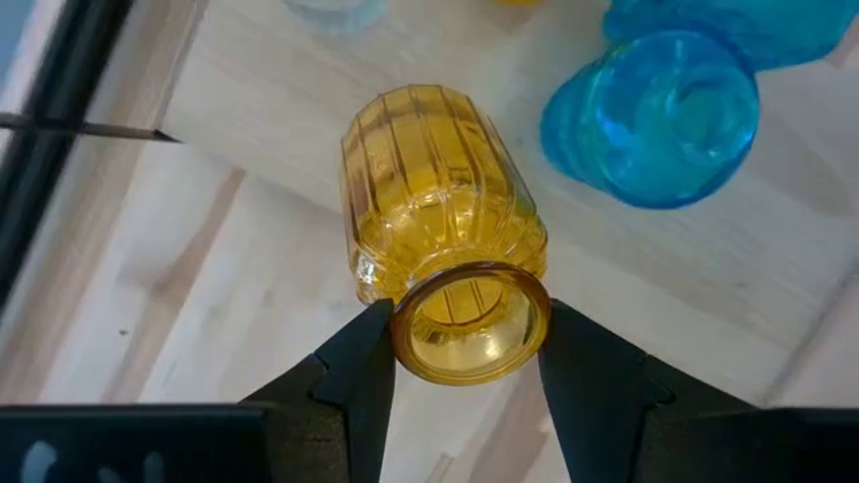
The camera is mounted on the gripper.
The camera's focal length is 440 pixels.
Query: With the gripper camera fixed, should the teal vase at (655,120) be shifted right or left to centre it horizontally?
Result: left
Query: Is the held vase at (436,175) narrow enough for a 2.6 cm grip? (yes/no)
Result: No
Query: Which way, left or right, should the teal vase at (655,120) be dragged across the image to reach the held vase at (436,175)?
Result: left
